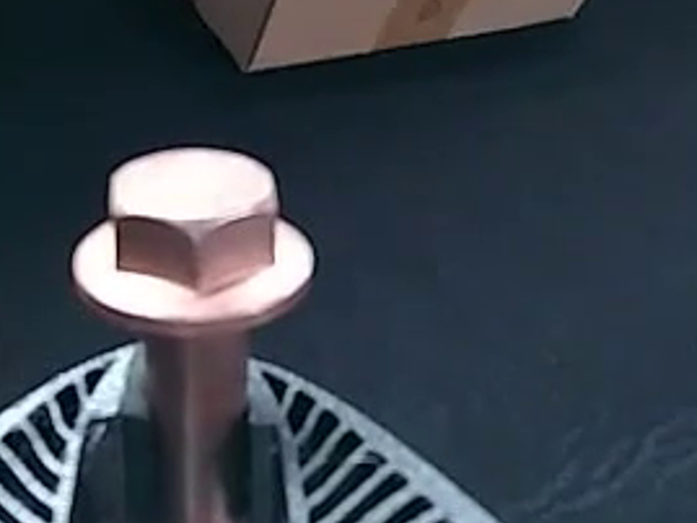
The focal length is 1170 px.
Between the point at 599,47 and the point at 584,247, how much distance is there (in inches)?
7.81

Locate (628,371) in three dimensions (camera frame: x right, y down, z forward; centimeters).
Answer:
(10.6, 4.1, 44.7)

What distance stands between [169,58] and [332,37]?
77 mm

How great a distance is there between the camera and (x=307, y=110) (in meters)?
0.53

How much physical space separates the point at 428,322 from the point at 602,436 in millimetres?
74

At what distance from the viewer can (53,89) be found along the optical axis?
493mm

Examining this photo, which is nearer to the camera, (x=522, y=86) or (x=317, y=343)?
(x=317, y=343)

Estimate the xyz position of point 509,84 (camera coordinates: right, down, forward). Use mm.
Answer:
(83, -91, 600)

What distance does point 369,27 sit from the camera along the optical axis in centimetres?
56.0

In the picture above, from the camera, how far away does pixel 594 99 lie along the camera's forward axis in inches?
23.99

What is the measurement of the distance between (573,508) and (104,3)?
1.076 ft

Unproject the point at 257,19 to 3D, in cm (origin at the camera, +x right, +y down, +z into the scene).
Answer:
(-4.1, -10.9, 52.2)

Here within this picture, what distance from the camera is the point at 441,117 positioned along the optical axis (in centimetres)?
55.6

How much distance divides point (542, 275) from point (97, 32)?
0.763 ft

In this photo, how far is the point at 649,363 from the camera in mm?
455

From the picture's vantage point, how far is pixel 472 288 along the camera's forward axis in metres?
0.46

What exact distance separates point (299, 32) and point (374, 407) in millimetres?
207

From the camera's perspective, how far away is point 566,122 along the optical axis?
58.2cm

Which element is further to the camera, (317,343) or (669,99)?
(669,99)

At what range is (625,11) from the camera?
2.324 feet
